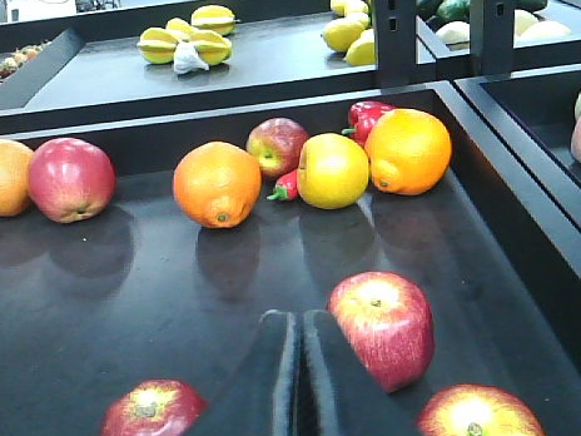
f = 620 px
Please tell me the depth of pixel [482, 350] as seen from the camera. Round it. 47cm.
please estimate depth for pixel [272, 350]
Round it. 10cm.
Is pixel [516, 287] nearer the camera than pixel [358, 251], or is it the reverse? Pixel [516, 287].
